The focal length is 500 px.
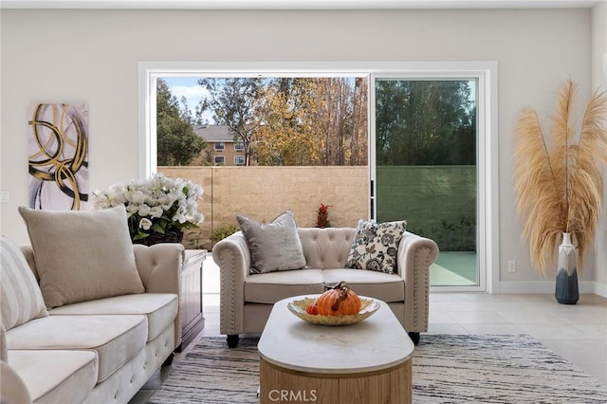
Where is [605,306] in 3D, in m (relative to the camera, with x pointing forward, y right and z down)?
(4.50, 2.72, 0.94)

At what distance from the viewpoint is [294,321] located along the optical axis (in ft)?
7.59

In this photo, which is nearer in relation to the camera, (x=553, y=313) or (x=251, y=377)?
(x=251, y=377)

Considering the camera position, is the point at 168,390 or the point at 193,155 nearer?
the point at 168,390

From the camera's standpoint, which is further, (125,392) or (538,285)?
(538,285)

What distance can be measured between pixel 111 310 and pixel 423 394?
1611 mm

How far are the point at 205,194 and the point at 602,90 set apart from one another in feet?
19.7

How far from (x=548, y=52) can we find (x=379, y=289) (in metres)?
3.39

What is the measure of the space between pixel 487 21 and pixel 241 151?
5059 mm

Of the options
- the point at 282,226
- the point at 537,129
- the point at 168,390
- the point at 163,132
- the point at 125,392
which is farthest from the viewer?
the point at 163,132

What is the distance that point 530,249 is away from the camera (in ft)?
16.2

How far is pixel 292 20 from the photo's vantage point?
199 inches

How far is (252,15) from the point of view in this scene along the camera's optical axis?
507cm

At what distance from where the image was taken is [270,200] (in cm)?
871

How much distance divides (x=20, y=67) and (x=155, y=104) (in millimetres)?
1347

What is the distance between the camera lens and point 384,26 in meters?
5.07

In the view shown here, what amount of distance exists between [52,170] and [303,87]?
5022 mm

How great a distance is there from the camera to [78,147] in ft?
16.6

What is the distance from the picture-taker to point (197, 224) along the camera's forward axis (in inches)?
137

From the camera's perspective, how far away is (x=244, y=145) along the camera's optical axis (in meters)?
9.08

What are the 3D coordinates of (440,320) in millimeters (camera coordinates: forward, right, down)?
(4090, 1120, 965)

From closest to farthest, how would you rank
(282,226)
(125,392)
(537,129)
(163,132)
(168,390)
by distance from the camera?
(125,392) < (168,390) < (282,226) < (537,129) < (163,132)

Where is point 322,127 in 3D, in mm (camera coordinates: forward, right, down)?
(9031, 351, -1344)
